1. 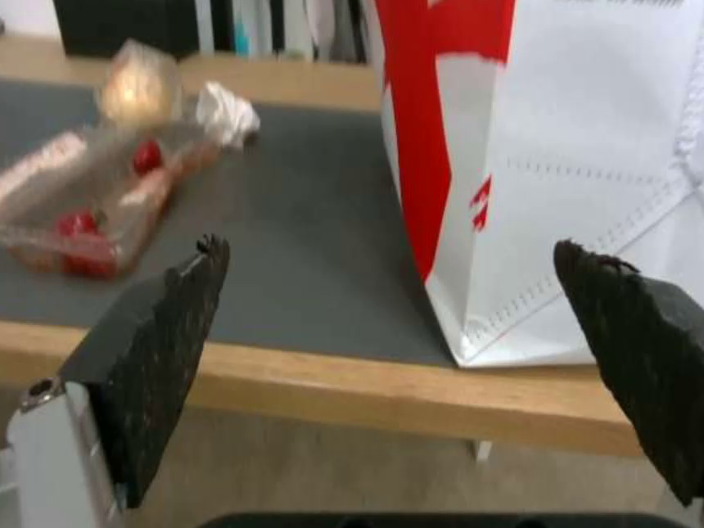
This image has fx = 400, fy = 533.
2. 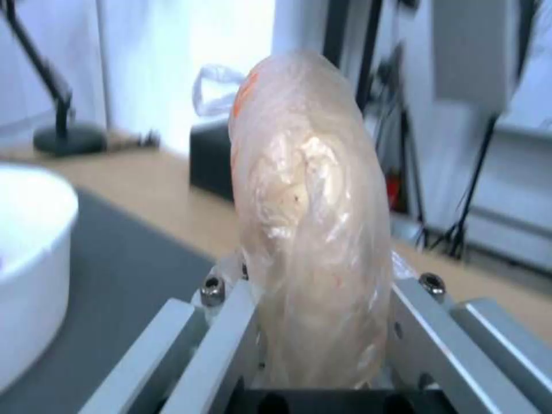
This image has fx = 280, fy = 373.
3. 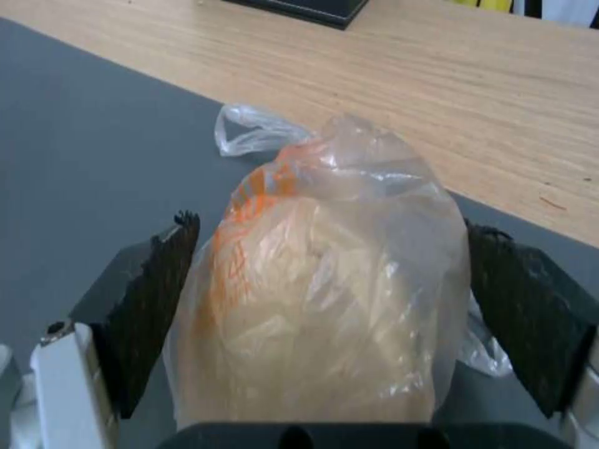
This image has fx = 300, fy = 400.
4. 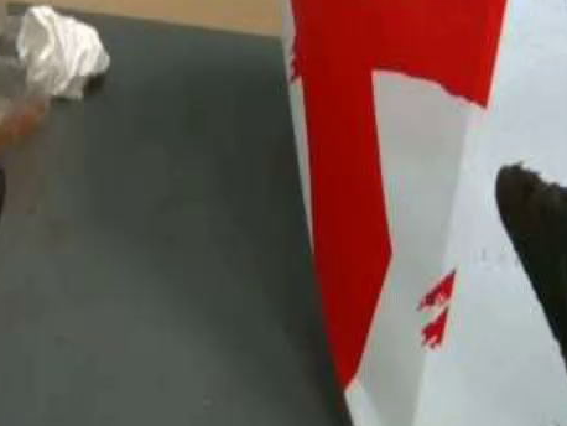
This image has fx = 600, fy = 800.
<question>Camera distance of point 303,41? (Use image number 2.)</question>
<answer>69.9 centimetres.</answer>
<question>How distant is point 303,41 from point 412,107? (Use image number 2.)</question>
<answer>208.5 centimetres.</answer>
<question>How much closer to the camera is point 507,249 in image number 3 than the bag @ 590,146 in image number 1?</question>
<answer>10.9 centimetres.</answer>
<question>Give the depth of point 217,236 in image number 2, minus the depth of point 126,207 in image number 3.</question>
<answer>31.8 centimetres.</answer>
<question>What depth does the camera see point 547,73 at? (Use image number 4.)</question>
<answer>18.6 centimetres.</answer>
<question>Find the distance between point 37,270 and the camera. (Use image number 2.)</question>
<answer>22.9 centimetres.</answer>
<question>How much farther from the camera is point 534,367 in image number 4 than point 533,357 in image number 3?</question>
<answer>14.1 centimetres.</answer>
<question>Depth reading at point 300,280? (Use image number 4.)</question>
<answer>33.9 centimetres.</answer>
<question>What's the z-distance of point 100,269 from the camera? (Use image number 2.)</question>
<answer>36.9 centimetres.</answer>
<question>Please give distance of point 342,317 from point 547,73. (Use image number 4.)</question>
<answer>10.8 centimetres.</answer>
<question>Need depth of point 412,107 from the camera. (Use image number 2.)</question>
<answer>242.9 centimetres.</answer>
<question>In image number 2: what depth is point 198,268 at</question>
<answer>39.8 centimetres.</answer>
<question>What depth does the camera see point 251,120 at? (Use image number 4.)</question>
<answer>45.6 centimetres.</answer>
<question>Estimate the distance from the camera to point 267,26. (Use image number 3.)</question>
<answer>28.0 centimetres.</answer>
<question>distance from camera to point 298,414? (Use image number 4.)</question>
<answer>27.8 centimetres.</answer>
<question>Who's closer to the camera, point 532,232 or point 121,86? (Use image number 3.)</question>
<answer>Point 532,232.</answer>
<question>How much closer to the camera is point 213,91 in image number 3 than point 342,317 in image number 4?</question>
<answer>4.0 centimetres.</answer>
